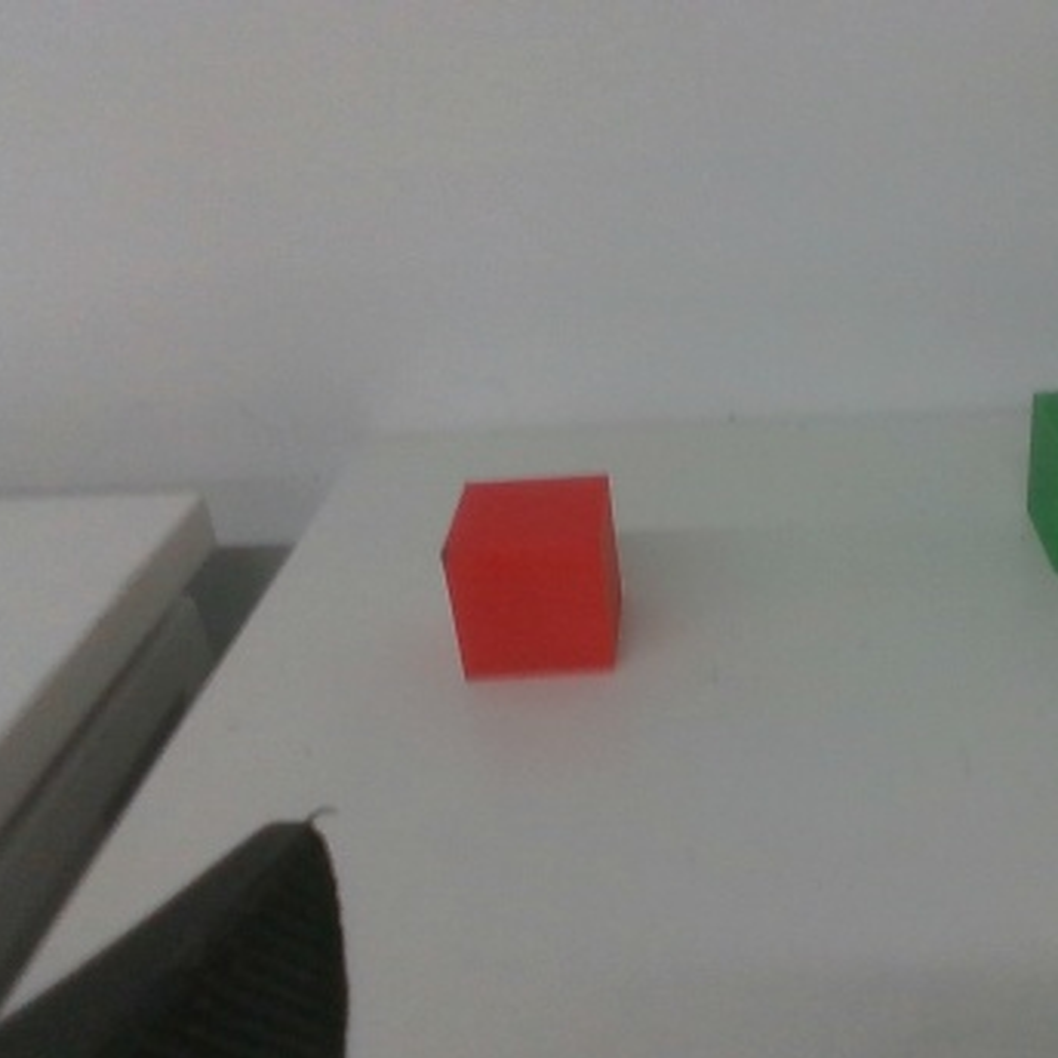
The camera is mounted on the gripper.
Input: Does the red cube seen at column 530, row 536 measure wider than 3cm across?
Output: yes
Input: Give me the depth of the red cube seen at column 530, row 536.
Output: 44.3cm
